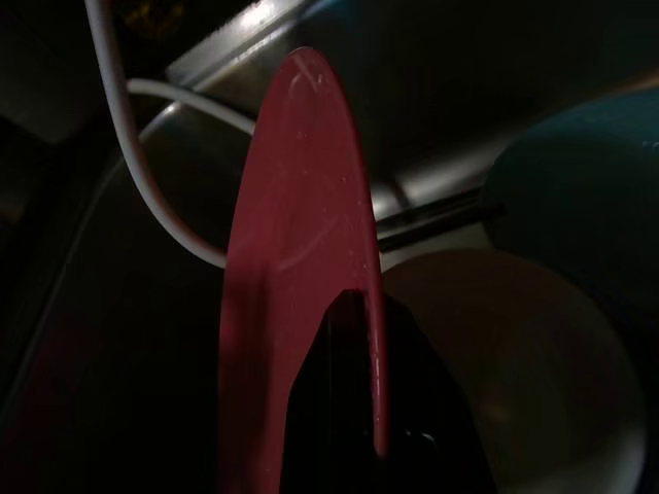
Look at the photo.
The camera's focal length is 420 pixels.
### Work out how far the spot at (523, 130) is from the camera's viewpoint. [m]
0.324 m

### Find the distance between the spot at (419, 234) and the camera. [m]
0.344 m

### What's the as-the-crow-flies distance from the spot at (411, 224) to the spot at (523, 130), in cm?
11.5 cm

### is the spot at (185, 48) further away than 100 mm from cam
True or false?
true

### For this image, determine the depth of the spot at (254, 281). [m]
0.211 m

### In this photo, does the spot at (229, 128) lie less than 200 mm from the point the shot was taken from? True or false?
false

